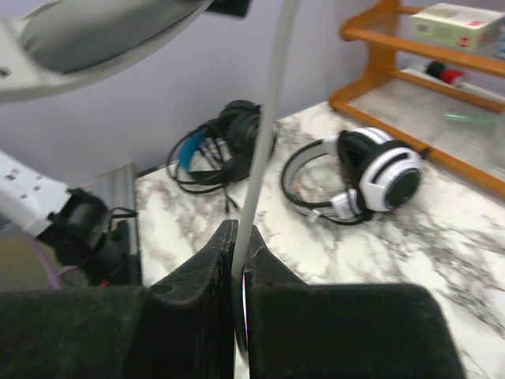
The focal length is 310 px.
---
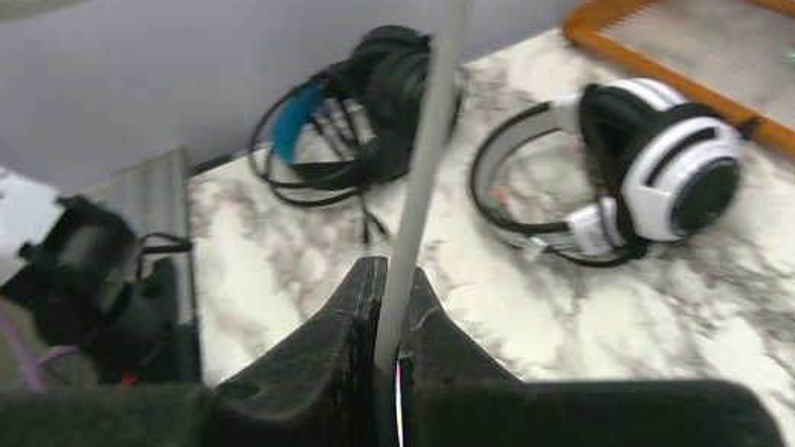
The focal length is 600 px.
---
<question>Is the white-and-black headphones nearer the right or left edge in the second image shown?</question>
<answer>right</answer>
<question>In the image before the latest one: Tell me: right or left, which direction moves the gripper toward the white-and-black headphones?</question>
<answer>right</answer>
